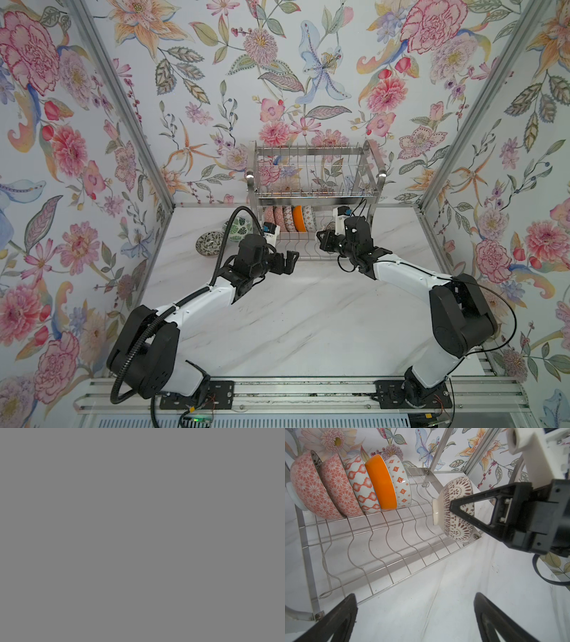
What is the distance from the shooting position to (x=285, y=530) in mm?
215

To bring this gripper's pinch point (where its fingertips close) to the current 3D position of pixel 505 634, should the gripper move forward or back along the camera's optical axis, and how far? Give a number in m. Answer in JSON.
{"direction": "back", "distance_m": 0.026}

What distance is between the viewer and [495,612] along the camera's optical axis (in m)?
0.078

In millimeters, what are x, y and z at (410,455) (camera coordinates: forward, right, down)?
(476, -72, -303)

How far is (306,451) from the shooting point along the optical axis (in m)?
0.287

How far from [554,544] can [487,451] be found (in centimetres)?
67.6

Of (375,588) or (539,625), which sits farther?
(539,625)

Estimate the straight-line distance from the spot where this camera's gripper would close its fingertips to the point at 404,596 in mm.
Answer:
174

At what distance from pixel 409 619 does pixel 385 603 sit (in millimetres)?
56

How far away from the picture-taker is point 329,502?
174 millimetres

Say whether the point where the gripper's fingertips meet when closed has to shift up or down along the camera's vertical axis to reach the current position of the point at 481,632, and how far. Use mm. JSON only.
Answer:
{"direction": "down", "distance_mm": 17}

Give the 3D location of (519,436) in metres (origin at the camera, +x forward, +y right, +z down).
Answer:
(0.141, 0.101, -0.103)

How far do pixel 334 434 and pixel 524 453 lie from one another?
16.94 inches

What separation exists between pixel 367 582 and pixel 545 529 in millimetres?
269

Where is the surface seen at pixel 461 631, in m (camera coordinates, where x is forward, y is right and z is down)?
(0.263, 0.068, 0.188)

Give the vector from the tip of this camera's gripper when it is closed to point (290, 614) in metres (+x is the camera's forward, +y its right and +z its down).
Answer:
(-0.005, -0.105, 0.014)

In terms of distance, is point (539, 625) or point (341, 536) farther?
point (539, 625)

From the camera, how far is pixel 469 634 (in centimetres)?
26.9

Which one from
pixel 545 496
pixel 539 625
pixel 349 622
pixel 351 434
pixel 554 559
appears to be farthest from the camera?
pixel 554 559

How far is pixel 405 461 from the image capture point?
483mm

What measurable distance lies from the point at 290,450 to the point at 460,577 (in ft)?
1.760

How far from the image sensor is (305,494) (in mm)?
159

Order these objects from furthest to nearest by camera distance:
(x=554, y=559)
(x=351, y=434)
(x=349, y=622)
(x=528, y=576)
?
(x=554, y=559) > (x=528, y=576) > (x=351, y=434) > (x=349, y=622)

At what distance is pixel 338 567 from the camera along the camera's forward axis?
22.4 cm

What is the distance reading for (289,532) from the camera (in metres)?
0.216

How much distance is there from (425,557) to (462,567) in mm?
112

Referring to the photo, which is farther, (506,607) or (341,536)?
(506,607)
